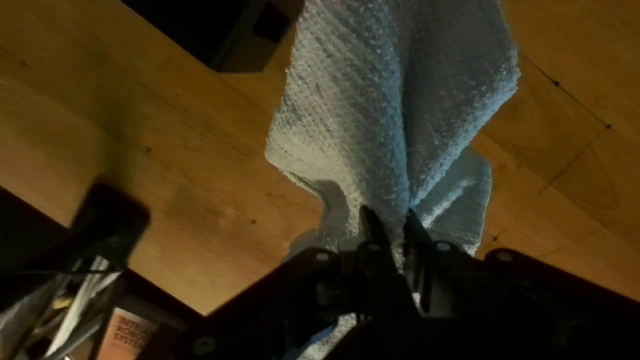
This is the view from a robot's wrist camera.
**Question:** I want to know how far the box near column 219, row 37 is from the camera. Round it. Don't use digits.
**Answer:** twenty-four centimetres

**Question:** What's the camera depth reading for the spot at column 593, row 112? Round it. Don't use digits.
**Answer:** thirty-six centimetres

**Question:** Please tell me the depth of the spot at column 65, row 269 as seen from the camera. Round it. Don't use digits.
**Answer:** thirty-two centimetres

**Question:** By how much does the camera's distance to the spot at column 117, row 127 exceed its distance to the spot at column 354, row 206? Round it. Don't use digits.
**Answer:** twenty-four centimetres

